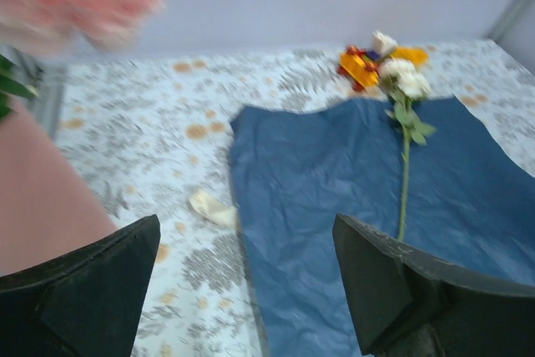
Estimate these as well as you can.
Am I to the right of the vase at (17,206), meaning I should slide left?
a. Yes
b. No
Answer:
a.
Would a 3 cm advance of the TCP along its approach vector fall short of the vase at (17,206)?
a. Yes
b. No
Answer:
a.
